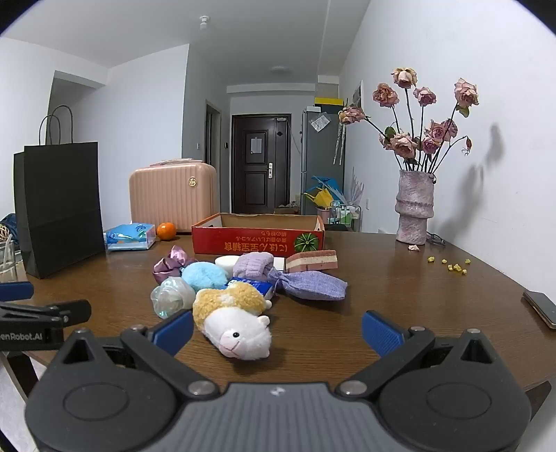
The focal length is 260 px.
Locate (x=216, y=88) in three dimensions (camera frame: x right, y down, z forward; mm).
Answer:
(-1049, -2728, 3636)

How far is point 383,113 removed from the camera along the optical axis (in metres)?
1.537

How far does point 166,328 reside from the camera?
10.2 cm

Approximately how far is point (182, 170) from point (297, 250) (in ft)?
1.526

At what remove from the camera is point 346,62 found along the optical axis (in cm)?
260.2

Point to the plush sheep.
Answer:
(232, 323)

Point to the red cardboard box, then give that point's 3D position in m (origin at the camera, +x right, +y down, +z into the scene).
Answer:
[258,235], at (-0.048, -0.037, 0.609)

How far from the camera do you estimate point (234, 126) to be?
4.675m

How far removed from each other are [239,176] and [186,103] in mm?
2360

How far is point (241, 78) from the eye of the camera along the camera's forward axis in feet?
12.637

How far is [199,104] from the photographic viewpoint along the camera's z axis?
3.111 m

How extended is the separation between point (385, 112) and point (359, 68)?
99.3 cm

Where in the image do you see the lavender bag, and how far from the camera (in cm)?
(312, 286), 38.5 cm

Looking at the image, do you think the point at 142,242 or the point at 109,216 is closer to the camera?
the point at 142,242

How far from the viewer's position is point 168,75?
246.5 centimetres

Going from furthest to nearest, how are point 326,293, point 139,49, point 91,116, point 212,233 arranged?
1. point 91,116
2. point 139,49
3. point 212,233
4. point 326,293

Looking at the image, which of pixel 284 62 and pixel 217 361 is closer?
pixel 217 361

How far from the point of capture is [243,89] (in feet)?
13.753

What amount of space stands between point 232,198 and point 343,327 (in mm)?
5015

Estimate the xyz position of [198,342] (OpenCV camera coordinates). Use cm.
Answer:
(-10.1, 11.5, 30.2)
